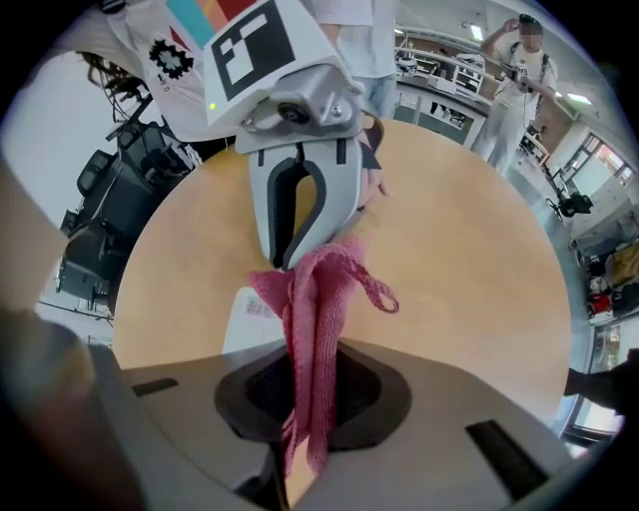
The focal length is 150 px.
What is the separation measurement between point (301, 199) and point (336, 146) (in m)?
0.126

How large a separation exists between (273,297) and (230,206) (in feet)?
0.668

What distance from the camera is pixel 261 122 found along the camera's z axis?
8.1 cm

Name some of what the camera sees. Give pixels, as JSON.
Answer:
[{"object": "cloth", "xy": [318, 300]}]

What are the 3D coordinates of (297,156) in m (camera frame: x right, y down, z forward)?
(-0.015, -0.070, 0.093)

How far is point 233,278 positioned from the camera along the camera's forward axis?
0.167 m

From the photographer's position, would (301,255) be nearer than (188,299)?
Yes

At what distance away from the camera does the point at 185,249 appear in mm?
204

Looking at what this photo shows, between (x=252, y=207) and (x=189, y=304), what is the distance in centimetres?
16.5

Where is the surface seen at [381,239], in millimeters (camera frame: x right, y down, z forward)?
(69, -20, 156)

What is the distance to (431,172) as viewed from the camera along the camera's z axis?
0.187 m

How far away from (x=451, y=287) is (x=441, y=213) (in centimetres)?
9.6

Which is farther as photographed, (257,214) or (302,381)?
(257,214)

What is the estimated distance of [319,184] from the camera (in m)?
0.092

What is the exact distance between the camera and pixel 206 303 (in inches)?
6.32

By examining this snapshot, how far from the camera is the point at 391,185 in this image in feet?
0.606

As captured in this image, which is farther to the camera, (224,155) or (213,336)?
(224,155)

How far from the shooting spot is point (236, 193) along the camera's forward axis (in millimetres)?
234
